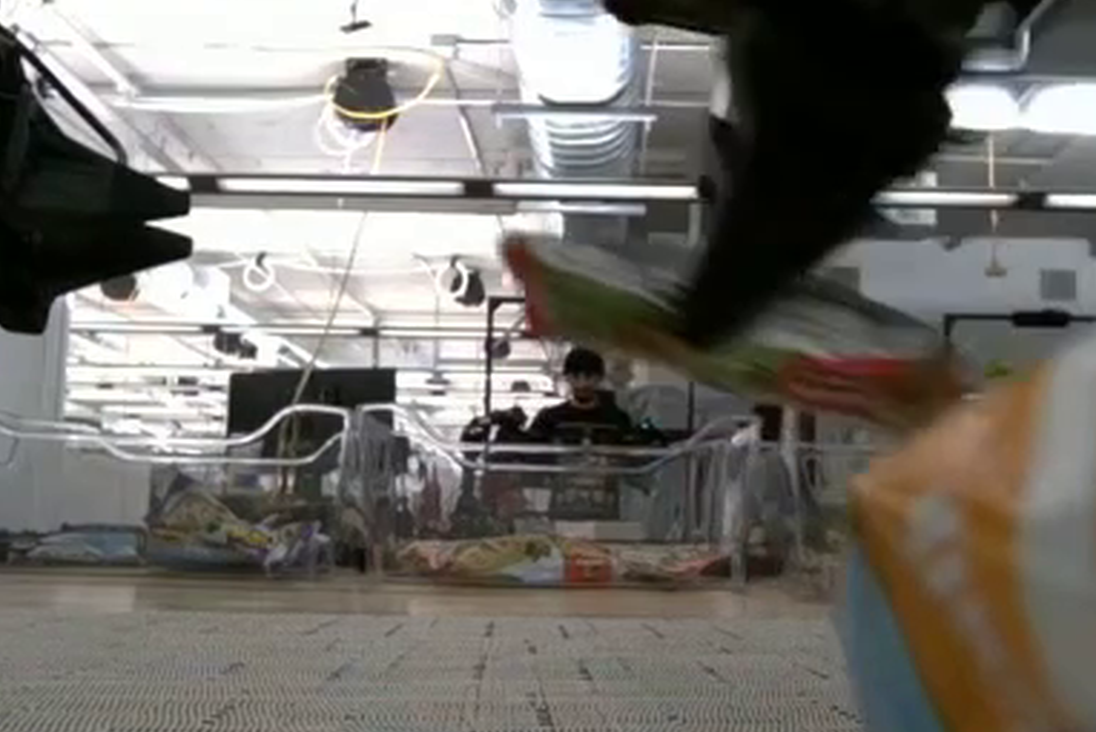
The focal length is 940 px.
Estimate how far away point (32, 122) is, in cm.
41.4
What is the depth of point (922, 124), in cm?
22.6
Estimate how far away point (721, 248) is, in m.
0.243
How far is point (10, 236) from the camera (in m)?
0.466
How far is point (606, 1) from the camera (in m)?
0.282
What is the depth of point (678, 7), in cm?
28.4
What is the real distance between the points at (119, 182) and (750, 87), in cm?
32.7
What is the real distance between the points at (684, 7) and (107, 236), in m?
0.335
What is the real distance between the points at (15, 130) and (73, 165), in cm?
2.9
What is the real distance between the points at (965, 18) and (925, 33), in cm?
2.7
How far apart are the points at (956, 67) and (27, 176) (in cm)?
38.8
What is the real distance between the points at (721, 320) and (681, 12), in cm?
10.8
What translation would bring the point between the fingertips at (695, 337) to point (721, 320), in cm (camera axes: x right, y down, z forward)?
0.6, -0.3, -1.0
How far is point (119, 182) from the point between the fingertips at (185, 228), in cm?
4.1
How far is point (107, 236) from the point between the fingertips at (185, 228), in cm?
4.2
